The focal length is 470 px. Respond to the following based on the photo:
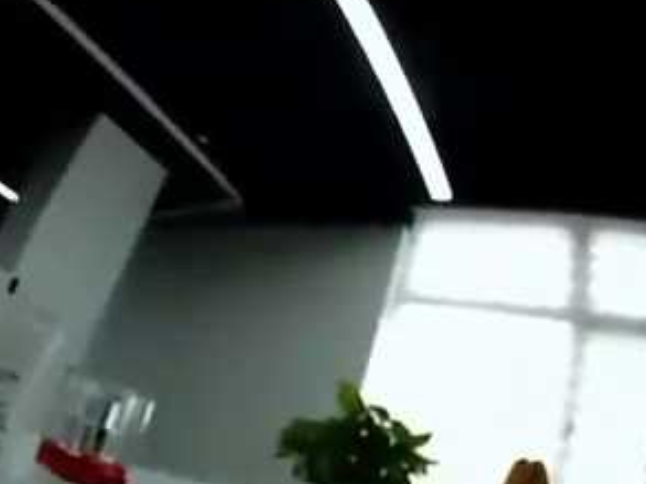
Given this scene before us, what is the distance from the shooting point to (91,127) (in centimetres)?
280.8

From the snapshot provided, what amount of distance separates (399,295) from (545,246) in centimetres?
97.5

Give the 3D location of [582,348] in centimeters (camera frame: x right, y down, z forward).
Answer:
(144.0, 51.1, 223.8)

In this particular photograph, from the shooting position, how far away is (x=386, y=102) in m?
2.27

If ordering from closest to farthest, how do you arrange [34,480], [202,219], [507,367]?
1. [34,480]
2. [507,367]
3. [202,219]

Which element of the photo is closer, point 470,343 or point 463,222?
point 470,343

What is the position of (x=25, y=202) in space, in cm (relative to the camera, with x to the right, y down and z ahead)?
(-196.7, -33.5, 269.5)

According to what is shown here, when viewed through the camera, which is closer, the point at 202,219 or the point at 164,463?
the point at 164,463

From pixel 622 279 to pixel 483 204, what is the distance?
1040mm

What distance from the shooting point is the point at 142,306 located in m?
3.56

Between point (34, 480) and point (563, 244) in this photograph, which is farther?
point (563, 244)

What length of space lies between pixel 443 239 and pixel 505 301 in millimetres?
598

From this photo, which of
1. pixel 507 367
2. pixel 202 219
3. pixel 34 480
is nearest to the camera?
pixel 34 480

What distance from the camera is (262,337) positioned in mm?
2995

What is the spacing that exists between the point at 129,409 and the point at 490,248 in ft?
9.33

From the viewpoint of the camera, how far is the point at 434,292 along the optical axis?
9.176ft

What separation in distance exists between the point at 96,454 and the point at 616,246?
9.717 feet

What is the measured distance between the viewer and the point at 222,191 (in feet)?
11.98

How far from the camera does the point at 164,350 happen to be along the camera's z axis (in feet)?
10.54

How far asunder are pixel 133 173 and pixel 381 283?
1.85 metres

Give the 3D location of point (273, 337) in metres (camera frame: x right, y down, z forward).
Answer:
(-0.317, 0.612, 2.970)

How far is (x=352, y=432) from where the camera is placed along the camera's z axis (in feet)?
3.21

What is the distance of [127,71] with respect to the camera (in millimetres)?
2592
